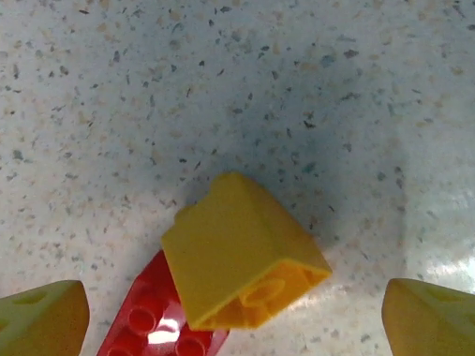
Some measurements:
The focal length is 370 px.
[request] If x were measured rightward from the left edge, which of the red brick at x=148, y=342 and the image centre would have the higher x, the centre or the object?
[reply] the centre
[request] Loading items starting from the right side of the image, is the yellow brick at x=242, y=259 loaded before or after the red brick at x=148, y=342?
[reply] before
[request] A graduated filter darkens the photo progressively toward its bottom edge. Which of the red brick at x=148, y=342 or the yellow brick at x=242, y=259 gets darkened more?
[reply] the red brick
